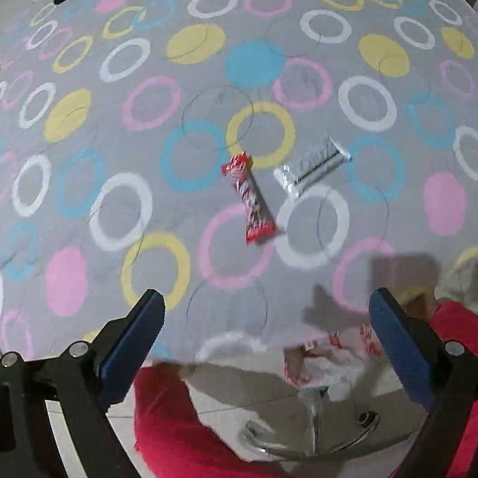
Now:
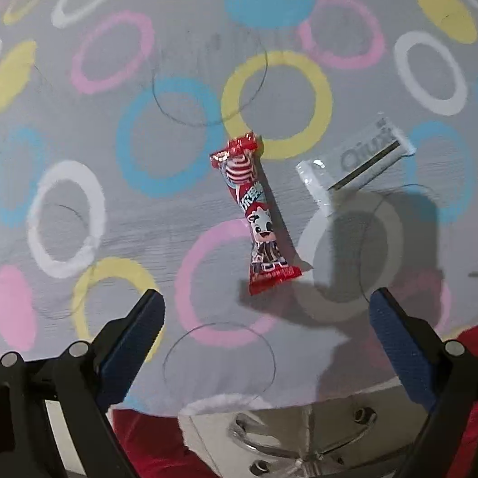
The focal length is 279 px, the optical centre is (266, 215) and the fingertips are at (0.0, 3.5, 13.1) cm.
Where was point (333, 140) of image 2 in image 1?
[296, 154]
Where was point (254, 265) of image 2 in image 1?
[248, 227]
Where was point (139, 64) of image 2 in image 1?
[172, 112]
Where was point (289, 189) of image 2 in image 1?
[269, 185]
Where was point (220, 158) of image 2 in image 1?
[227, 168]
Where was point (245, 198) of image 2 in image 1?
[242, 189]
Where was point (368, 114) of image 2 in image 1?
[318, 136]
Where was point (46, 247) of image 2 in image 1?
[104, 230]
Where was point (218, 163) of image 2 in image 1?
[225, 171]
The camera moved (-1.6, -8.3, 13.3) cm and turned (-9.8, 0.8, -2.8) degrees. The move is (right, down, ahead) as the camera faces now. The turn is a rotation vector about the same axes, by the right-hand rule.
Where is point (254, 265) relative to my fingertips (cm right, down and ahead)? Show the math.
Same point in image 1: (248, 227)
Lens distortion: small
Corrected for the turn = (248, 227) rotated by (9.8, -0.8, 2.8) degrees = (245, 178)
Parallax in y = 178 - 265 = -87 px
Pixels from centre = 178 - 215 = -37 px
Depth = (focal length * move down - pixels from centre * move ahead) / parallax = (279 * (-8.3) - (-37) * 13.3) / (-87) = (-2315.7 - (-492.1)) / (-87) = -1823.6 / (-87) = 21.0 cm
Right of the camera = (x - centre x) * depth / focal length = (254 - 266) * 21.0 / 279 = -0.9 cm
Down from the camera = (y - centre y) * depth / focal length = (265 - 215) * 21.0 / 279 = 3.8 cm
From the fingertips = (right, down, depth) - fingertips = (-0.9, 3.8, 21.0) - (0.0, 3.5, 13.1) = (-0.9, 0.3, 7.9) cm
Would the fingertips close on that exact spot? no
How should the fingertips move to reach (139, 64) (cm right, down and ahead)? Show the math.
Same point in image 1: (172, 112)
Lens distortion: too large to triangulate
Depth by eye ~ 22.3 cm
Right of the camera ~ -12.4 cm
Down from the camera ~ -14.7 cm
From the fingertips = (right, down, depth) - fingertips = (-12.4, -14.7, 22.3) - (0.0, 3.5, 13.1) = (-12.4, -18.2, 9.2) cm
Would the fingertips close on that exact spot? no
